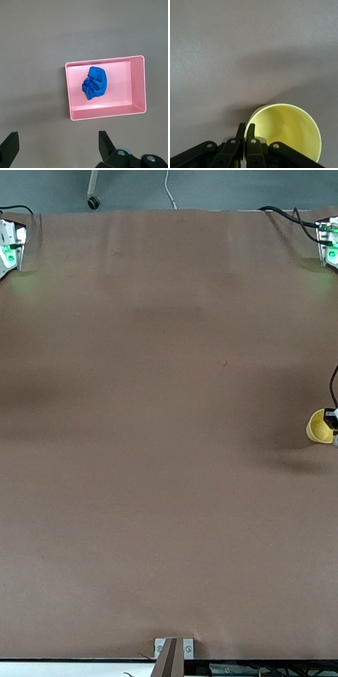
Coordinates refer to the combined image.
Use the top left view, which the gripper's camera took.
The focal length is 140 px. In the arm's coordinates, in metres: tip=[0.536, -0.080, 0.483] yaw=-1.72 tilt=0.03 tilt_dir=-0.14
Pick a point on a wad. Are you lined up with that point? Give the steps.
Wad: pixel (96, 82)
Spot straight below the gripper: (64, 88)
Error right in the image ≈ 0.137 m
Error up in the image ≈ 0.029 m
Image right, in the arm's axes = (cos(yaw), sin(yaw)) = (cos(-1.72), sin(-1.72)) = (-0.149, -0.989)
Image up, in the arm's axes = (-sin(yaw), cos(yaw)) = (0.989, -0.149)
Move = error right × image right + error up × image up = 0.137 × (-0.149, -0.989) + 0.029 × (0.989, -0.149) = (0.008, -0.140) m
New position = tip + move = (0.536, -0.080) + (0.008, -0.140) = (0.544, -0.220) m
Length of the move = √(0.008² + (-0.140)²) = 0.140 m
Lined up (within 0.02 m)? 0.140 ≥ 0.02, so no
